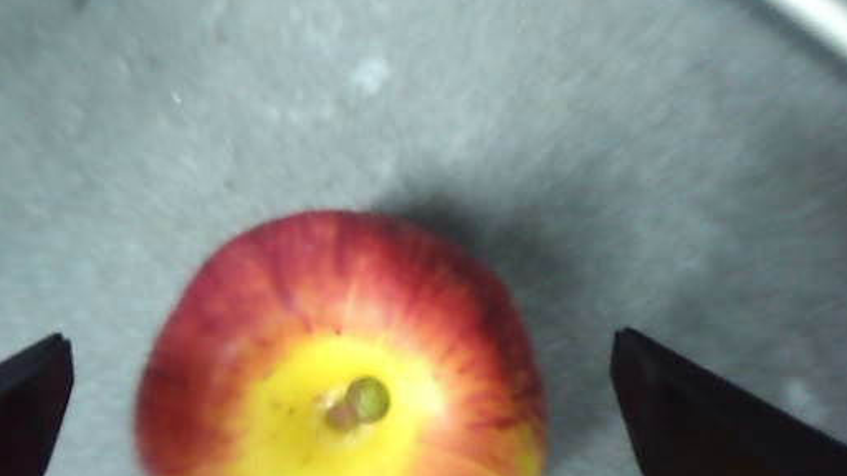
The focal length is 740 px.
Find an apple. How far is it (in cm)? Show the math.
Pixel: (338, 414)
Edges: (138, 392), (541, 392)
Apparent size = 541 - 138 = 403 px
Real size: about 6.6 cm
Depth = focal length * real size / apparent size = 740 * 6.6 / 403 = 12.1 cm
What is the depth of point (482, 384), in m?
0.112
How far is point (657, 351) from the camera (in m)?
0.111
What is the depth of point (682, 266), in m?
0.170
